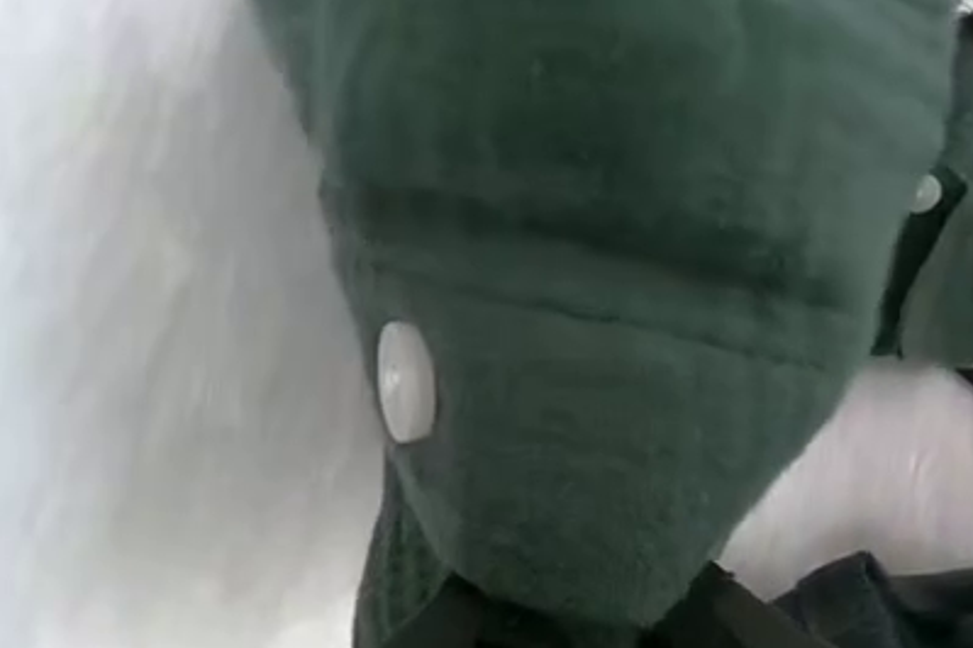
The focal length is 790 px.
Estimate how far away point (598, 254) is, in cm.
7.3
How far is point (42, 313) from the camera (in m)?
0.205
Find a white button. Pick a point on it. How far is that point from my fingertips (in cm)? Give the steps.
Where the fingertips would meet: at (555, 514), depth ≈ 10.9 cm
White button: at (408, 386), depth ≈ 8.1 cm
Ahead = object depth − fingertip depth = 8.1 − 10.9 = -2.8 cm
Right of the fingertips ≈ -1.8 cm
Down from the fingertips ≈ -1.8 cm
Distance = √(ahead² + right² + down²) = √((-2.8)² + (-1.8)² + (-1.8)²) = 3.8 cm
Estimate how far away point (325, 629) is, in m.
0.215
